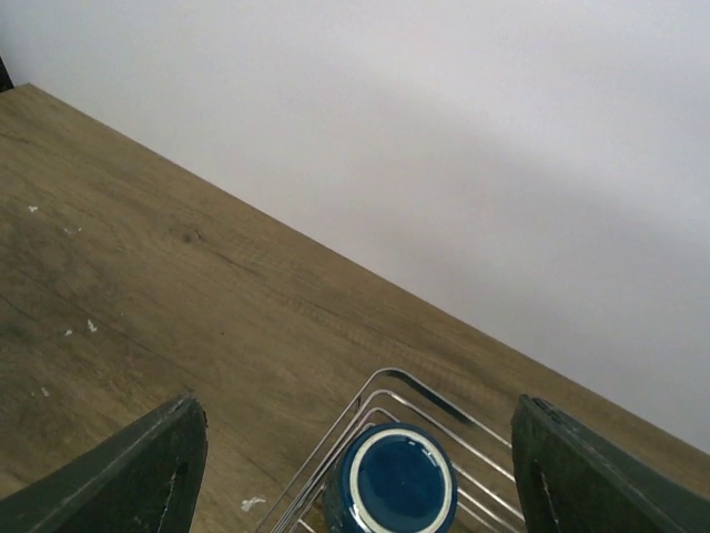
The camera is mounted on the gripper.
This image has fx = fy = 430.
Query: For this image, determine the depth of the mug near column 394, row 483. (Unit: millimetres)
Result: Estimated at 291 mm.
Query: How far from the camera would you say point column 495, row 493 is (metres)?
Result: 0.406 m from the camera.
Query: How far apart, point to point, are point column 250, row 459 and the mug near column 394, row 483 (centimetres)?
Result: Looks like 15.4 cm.
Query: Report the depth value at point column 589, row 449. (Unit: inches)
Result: The depth is 2.6 in.
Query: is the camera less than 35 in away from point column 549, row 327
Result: yes
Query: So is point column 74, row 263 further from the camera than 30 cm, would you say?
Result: yes
